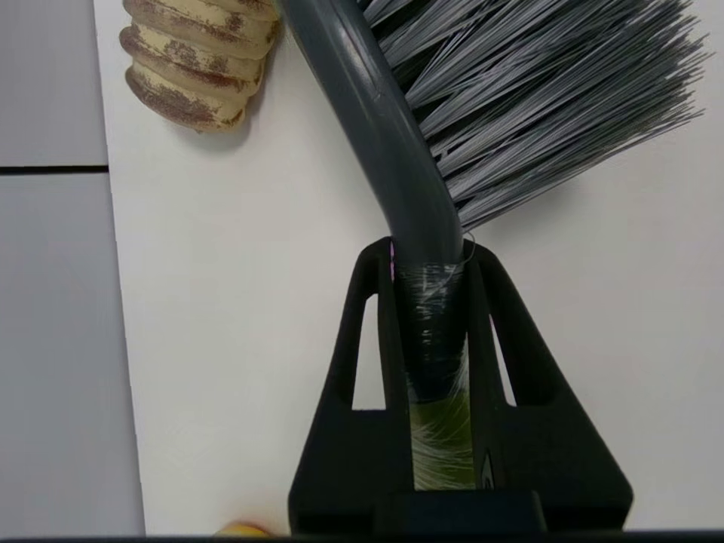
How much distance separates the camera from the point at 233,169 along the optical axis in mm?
258

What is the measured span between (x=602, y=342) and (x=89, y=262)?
0.29 m

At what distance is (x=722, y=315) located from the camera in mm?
162

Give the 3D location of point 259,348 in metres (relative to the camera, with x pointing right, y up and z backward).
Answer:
(-0.057, -0.043, -0.275)

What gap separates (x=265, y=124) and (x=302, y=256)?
0.221ft

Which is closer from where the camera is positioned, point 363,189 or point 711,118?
point 711,118

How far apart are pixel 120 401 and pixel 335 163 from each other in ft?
0.77

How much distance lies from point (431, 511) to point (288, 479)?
249mm

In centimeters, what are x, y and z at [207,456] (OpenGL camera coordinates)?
(-9.9, -11.9, -31.6)

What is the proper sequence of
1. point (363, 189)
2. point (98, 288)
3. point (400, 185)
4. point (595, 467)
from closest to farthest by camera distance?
point (595, 467), point (400, 185), point (363, 189), point (98, 288)

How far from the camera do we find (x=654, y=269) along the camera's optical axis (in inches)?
6.71

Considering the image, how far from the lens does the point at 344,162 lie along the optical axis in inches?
8.87

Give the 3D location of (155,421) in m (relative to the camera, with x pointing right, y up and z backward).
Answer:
(-0.139, -0.102, -0.335)

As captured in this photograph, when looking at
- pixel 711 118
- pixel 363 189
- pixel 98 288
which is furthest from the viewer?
pixel 98 288

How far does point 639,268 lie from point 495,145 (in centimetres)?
10.1

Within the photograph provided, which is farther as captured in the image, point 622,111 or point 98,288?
point 98,288

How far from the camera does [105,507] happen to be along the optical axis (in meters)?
0.34

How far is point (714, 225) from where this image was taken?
0.520 feet

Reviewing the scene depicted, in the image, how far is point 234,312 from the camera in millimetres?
278

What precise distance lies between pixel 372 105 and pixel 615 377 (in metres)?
0.15

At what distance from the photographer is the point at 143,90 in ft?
0.73

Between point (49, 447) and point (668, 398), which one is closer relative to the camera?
point (668, 398)

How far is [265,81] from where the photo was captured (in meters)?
0.24
